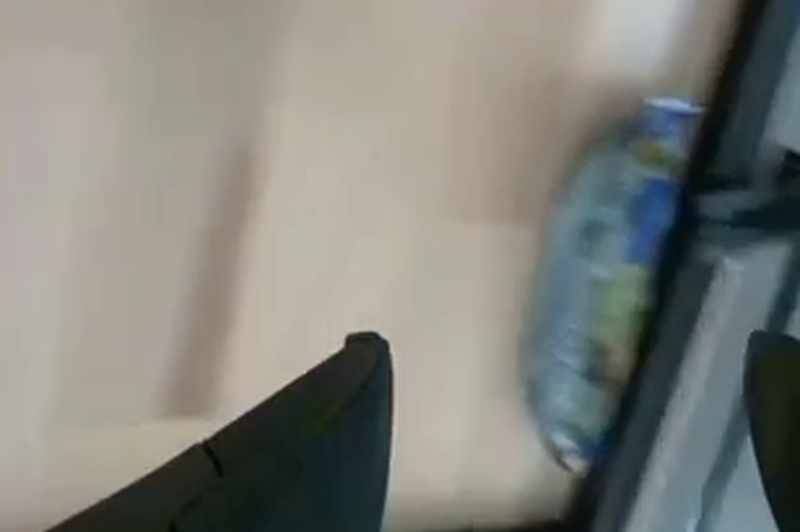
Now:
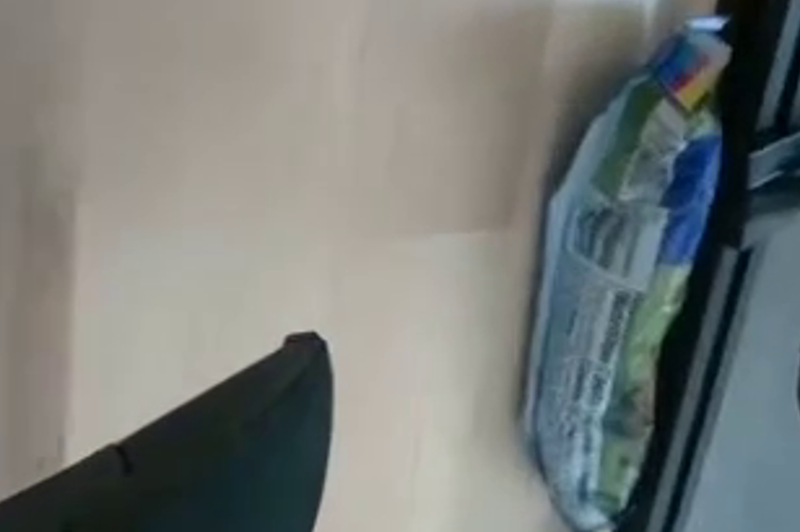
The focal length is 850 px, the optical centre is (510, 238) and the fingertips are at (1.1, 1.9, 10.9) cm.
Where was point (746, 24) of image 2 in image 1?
[717, 106]
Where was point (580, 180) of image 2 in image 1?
[582, 201]
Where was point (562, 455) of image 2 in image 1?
[547, 393]
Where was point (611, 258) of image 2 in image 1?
[592, 255]
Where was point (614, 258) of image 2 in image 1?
[594, 255]
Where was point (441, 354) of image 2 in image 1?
[469, 307]
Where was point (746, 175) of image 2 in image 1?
[695, 210]
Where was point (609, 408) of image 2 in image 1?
[583, 363]
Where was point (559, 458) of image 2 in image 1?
[545, 395]
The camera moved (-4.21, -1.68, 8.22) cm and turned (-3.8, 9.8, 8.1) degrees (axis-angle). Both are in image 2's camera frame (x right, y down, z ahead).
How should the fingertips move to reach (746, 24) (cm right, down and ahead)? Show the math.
Match in image 1: (717, 106)
Lens distortion: small
Corrected for the turn = (717, 106) rotated by (3.8, -9.8, -8.1) degrees = (546, 34)
Shift in x = 546 - 746 = -200 px
Pixels from centre = 546 - 510 = 36 px
Depth = (focal length * move right - pixels from centre * move ahead) / shift = (850 * (-4.21) - 36 * 8.22) / (-200) = (-3578.5 - 295.92) / (-200) = -3874.42 / (-200) = 19.4 cm
Right of the camera = (x - centre x) * depth / focal length = (746 - 510) * 19.4 / 850 = 5.4 cm
Down from the camera = (y - centre y) * depth / focal length = (24 - 238) * 19.4 / 850 = -4.9 cm
Offset = (right, down, depth) - fingertips = (5.4, -4.9, 19.4) - (1.1, 1.9, 10.9) = (4.3, -6.8, 8.5) cm
Between the fingers? no
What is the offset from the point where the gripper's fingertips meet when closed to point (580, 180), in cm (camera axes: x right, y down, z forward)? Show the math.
Match in image 1: (582, 201)
Lens distortion: small
Corrected for the turn = (582, 201) rotated by (3.8, -9.8, -8.1) degrees = (427, 145)
Shift in x = 427 - 580 = -153 px
Pixels from centre = 427 - 510 = -83 px
Depth = (focal length * move right - pixels from centre * move ahead) / shift = (850 * (-4.21) - (-83) * 8.22) / (-153) = (-3578.5 - (-682.26)) / (-153) = -2896.24 / (-153) = 18.9 cm
Right of the camera = (x - centre x) * depth / focal length = (580 - 510) * 18.9 / 850 = 1.6 cm
Down from the camera = (y - centre y) * depth / focal length = (180 - 238) * 18.9 / 850 = -1.3 cm
Offset = (right, down, depth) - fingertips = (1.6, -1.3, 18.9) - (1.1, 1.9, 10.9) = (0.5, -3.2, 8.0) cm
Between the fingers? no
